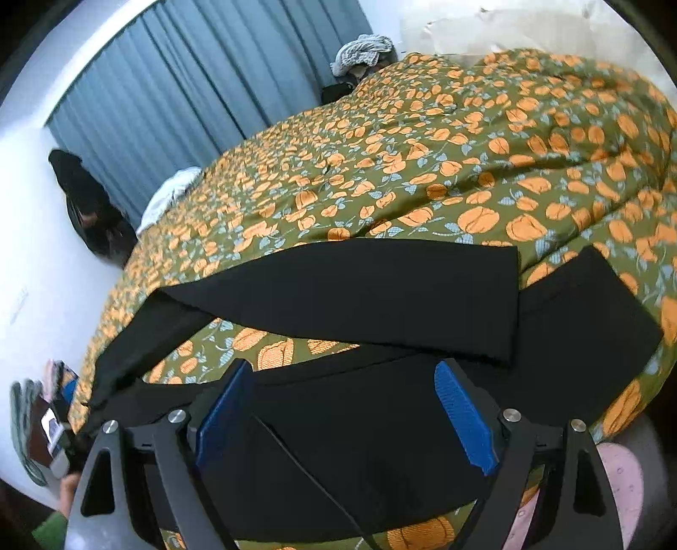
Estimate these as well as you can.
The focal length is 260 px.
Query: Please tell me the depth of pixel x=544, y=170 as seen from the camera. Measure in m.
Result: 0.280 metres
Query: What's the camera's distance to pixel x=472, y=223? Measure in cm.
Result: 27.5 centimetres
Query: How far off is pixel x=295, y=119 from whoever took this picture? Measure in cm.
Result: 128.9 centimetres
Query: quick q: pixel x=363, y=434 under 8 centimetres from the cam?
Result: no
